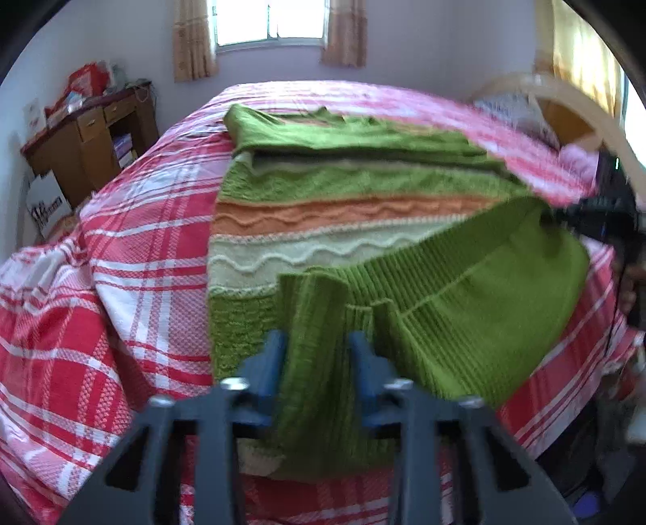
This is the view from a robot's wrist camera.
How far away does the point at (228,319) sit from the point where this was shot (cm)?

approximately 12.8 cm

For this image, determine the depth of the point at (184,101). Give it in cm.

approximately 157.1 cm

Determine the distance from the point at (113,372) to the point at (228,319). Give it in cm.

approximately 7.9 cm

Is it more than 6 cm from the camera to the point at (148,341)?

yep

